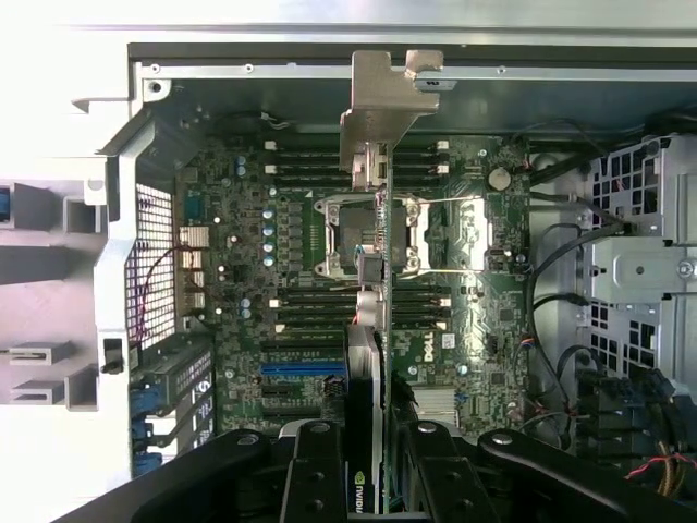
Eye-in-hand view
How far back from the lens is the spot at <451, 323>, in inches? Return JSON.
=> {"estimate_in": 15.3}
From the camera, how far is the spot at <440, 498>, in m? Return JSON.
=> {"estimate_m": 0.076}
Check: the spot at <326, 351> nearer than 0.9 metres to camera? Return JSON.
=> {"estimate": true}
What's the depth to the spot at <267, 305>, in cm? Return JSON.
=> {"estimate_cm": 38.0}
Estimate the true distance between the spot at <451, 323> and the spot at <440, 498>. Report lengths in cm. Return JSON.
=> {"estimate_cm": 32.1}
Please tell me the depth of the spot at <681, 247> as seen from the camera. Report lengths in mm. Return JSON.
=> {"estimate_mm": 310}
